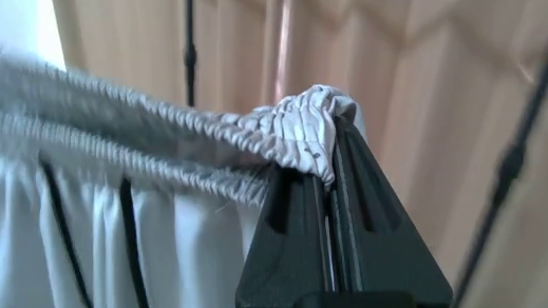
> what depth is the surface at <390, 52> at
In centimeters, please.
71.6
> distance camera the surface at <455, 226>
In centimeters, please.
75.7
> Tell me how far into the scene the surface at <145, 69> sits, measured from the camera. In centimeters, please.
130.2
